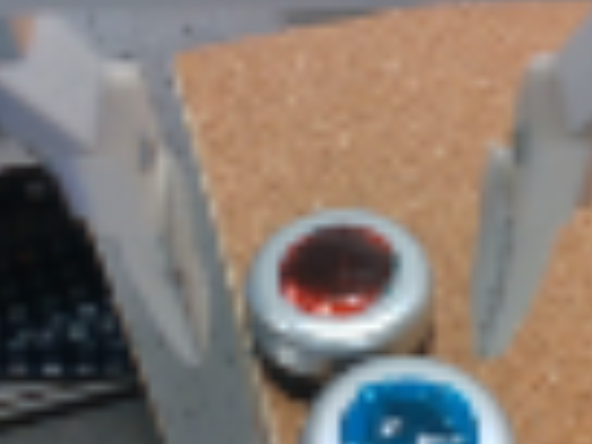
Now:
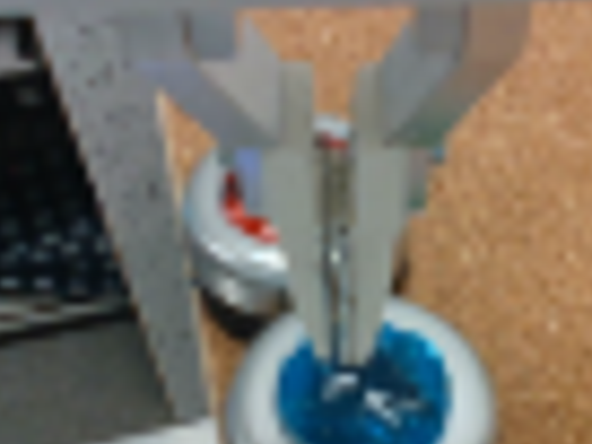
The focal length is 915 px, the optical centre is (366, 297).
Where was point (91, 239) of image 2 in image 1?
[97, 319]
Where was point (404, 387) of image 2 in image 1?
[442, 428]
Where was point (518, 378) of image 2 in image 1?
[529, 422]
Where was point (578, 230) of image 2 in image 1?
[571, 297]
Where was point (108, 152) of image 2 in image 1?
[120, 238]
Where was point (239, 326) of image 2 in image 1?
[299, 387]
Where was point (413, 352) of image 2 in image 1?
[448, 399]
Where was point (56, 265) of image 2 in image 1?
[63, 348]
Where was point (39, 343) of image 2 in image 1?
[46, 426]
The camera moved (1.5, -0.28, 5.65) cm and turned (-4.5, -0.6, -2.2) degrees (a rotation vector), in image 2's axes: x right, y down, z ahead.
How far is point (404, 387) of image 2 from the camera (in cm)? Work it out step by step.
Same point in image 1: (442, 428)
Lens distortion: small
Without the rotation = (442, 428) rotated by (4.5, 0.6, 2.2) degrees = (447, 358)
Parallax in x = 447 - 404 = 43 px
Pixels from centre = 447 - 366 = 81 px
Depth = (focal length × move right - pixels from centre × move ahead) / parallax = (915 × 1.5 - 81 × 5.65) / 43 = (1372.5 - 457.65) / 43 = 914.85 / 43 = 21.3 cm
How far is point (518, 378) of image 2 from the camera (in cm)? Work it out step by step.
Same point in image 1: (529, 422)
Lens distortion: small
Without the rotation = (529, 422) rotated by (4.5, 0.6, 2.2) degrees = (534, 356)
Parallax in y = 356 - 378 = -22 px
Pixels from centre = 356 - 297 = 59 px
Depth = (focal length × move down - pixels from centre × move ahead) / parallax = (915 × (-0.28) - 59 × 5.65) / (-22) = (-256.2 - 333.35) / (-22) = -589.55 / (-22) = 26.8 cm
